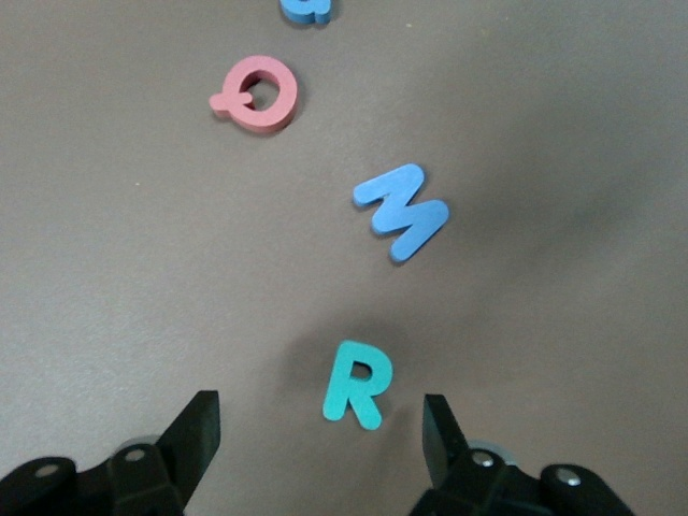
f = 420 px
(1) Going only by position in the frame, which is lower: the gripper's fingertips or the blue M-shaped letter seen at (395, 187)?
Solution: The gripper's fingertips.
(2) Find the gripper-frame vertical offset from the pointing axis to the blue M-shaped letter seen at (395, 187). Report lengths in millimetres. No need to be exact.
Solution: Up: 93mm.
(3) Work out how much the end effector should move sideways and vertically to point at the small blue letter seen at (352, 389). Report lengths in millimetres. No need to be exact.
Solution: Right: 12mm / up: 7mm.
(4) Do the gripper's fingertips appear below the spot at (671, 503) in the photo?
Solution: No.
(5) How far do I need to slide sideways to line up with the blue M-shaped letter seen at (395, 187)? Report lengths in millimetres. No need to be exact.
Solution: Right: 31mm.
